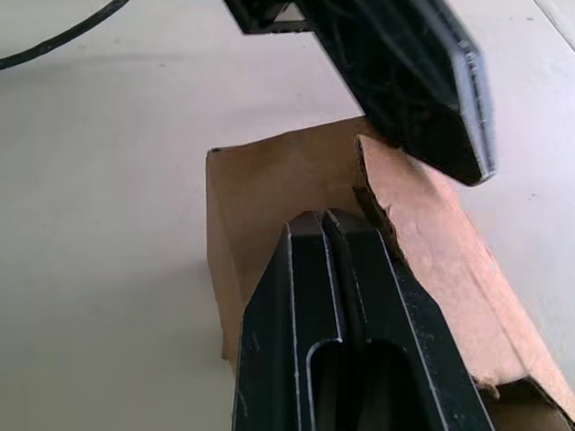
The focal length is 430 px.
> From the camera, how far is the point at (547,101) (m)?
0.238 m.
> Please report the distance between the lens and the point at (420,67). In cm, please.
10.2 cm.
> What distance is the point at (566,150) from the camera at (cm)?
21.8 cm.
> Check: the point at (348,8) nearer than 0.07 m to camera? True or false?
False.
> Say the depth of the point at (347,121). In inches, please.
4.9 in.
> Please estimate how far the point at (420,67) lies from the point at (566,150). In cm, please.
15.9 cm.
